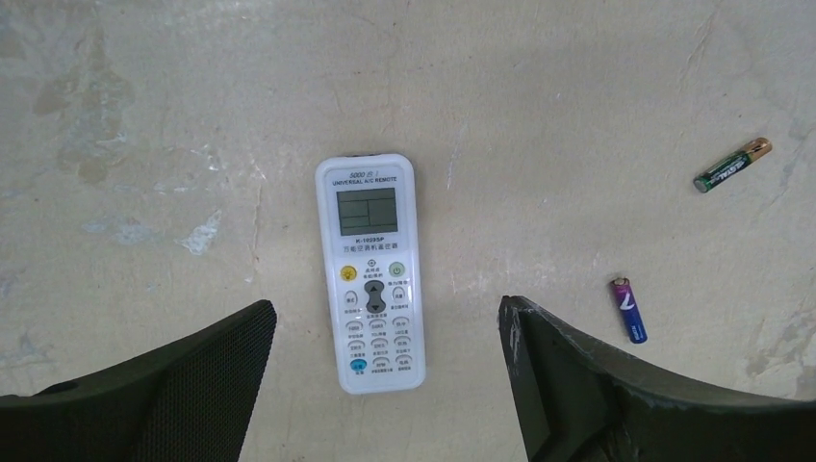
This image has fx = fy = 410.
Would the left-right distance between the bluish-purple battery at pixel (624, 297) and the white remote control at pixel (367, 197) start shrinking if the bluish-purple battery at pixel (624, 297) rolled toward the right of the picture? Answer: no
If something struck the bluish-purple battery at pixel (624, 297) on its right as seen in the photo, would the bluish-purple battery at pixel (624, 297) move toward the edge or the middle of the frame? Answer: the middle
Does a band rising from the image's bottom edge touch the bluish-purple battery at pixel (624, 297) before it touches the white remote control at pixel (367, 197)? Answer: yes
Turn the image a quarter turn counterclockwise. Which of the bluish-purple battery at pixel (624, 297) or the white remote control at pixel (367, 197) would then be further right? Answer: the bluish-purple battery
